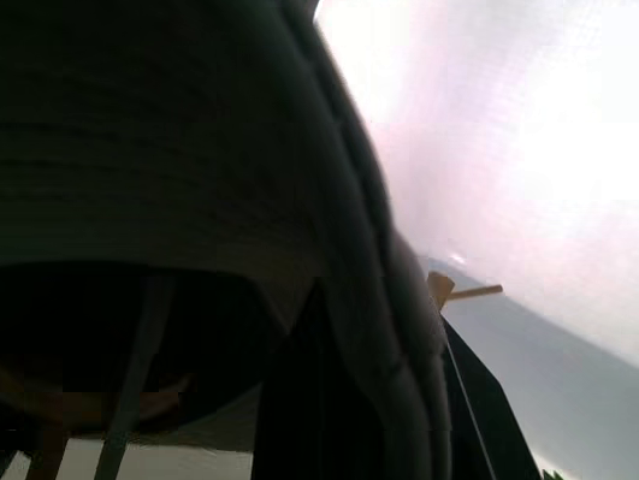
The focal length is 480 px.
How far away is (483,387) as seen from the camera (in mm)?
71

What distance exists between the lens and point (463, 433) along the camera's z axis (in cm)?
6.5

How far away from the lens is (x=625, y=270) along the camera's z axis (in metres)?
0.580

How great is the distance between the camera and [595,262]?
596mm

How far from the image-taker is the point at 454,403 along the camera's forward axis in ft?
0.221

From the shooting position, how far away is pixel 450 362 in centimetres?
7.0
